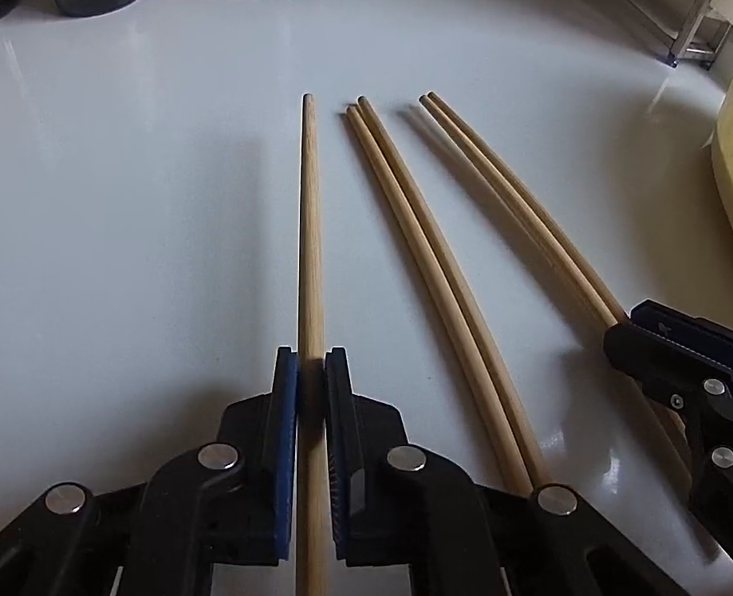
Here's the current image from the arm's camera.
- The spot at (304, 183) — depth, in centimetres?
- 16.2 centimetres, roughly.
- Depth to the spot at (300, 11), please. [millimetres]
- The spot at (300, 11) sits about 252 millimetres away.
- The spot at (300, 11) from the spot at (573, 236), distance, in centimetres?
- Looks like 19.9 centimetres.
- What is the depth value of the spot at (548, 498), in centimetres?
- Approximately 7.2 centimetres.
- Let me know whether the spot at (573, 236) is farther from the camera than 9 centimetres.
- yep
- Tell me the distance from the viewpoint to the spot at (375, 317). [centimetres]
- The spot at (375, 317) sits about 16.0 centimetres away.
